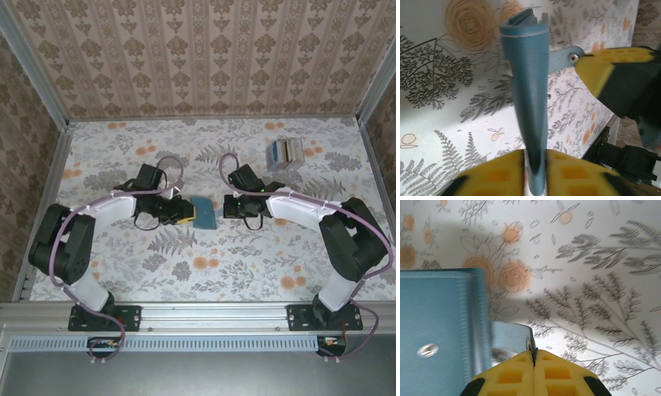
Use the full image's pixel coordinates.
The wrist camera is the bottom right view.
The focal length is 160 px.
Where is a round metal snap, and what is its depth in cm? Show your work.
Pixel: (428, 350)
Edges: (418, 354), (438, 346)
Size in pixels = sqrt((438 - 418)^2 + (354 - 346)^2) = 22 px
Physical size ≈ 1.5 cm
Depth = focal length * physical size / size in pixels = 160 * 1.5 / 22 = 10.9 cm
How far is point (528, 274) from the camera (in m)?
0.138
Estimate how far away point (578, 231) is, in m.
0.122
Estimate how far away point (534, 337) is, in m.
0.140
